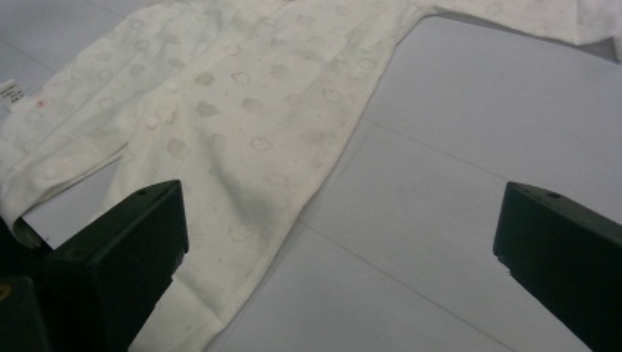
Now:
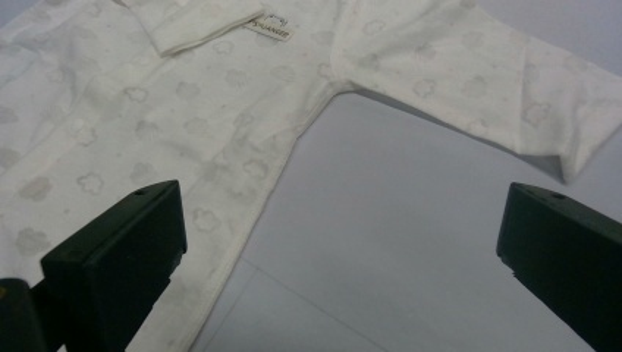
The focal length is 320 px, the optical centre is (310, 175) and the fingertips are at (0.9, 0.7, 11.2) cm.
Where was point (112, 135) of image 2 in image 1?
[253, 48]
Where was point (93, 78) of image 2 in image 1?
[237, 11]
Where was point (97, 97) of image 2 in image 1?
[241, 23]
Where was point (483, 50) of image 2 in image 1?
out of view
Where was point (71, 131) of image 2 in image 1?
[221, 47]
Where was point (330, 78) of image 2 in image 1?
[418, 5]
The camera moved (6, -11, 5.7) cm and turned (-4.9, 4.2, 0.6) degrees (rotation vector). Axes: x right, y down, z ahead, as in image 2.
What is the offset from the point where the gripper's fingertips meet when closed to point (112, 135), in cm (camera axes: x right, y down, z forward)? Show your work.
In image 1: (253, 48)
Lens distortion: small
Without the rotation = (253, 48) rotated by (4.9, -4.2, -0.6) degrees = (224, 13)
Parallax in y = 13 - 135 = -122 px
Pixels from centre = 13 - 175 = -162 px
Depth = (focal length · move down - pixels from centre · move ahead) / parallax = (320 · (-11) - (-162) · 5.7) / (-122) = (-3520 - (-923.4)) / (-122) = -2596.6 / (-122) = 21.3 cm
Right of the camera = (x - centre x) · depth / focal length = (112 - 310) · 21.3 / 320 = -13.2 cm
Down from the camera = (y - centre y) · depth / focal length = (135 - 175) · 21.3 / 320 = -2.7 cm
Offset = (right, down, depth) - fingertips = (-13.2, -2.7, 21.3) - (0.9, 0.7, 11.2) = (-14.1, -3.4, 10.1) cm
Between the fingers? no
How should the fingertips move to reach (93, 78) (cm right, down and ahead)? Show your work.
In image 1: (237, 11)
Lens distortion: small
Without the rotation = (237, 11) rotated by (4.9, -4.2, -0.6) degrees = (205, -28)
Parallax in x = 205 - 93 = 112 px
Pixels from centre = 205 - 310 = -105 px
Depth = (focal length · move right - pixels from centre · move ahead) / parallax = (320 · 6 - (-105) · 5.7) / 112 = (1920 - (-598.5)) / 112 = 2518.5 / 112 = 22.5 cm
Right of the camera ≈ -15.4 cm
Down from the camera ≈ -6.9 cm
Offset = (right, down, depth) - fingertips = (-15.4, -6.9, 22.5) - (0.9, 0.7, 11.2) = (-16.3, -7.6, 11.3) cm
Between the fingers? no
